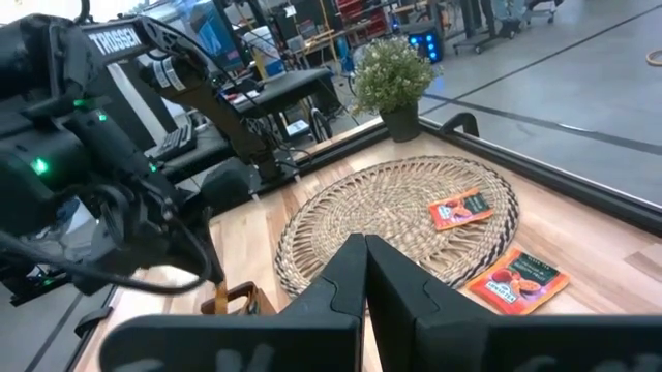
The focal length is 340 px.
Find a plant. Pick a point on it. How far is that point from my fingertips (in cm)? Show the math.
Where the fingertips would meet: at (364, 245), depth ≈ 10.9 cm
Plant: at (396, 73), depth ≈ 66.1 cm
Ahead = object depth − fingertip depth = 66.1 − 10.9 = 55.2 cm
Right of the fingertips ≈ 11.8 cm
Down from the fingertips ≈ -24.4 cm
Total distance = √(ahead² + right² + down²) = √(55.2² + 11.8² + (-24.4)²) = 61.5 cm
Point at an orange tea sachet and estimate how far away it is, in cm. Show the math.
Pixel: (520, 282)
Opposite edges: (500, 259), (536, 307)
Size in the image = √((536 − 500)² + (307 − 259)²) = 60 px
Actual size ≈ 6.5 cm
Distance = focal length × actual size ÷ size in the image = 340 × 6.5 ÷ 60 = 36.8 cm
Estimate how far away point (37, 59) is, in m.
0.248
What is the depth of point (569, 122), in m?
2.469
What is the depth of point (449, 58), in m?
4.983
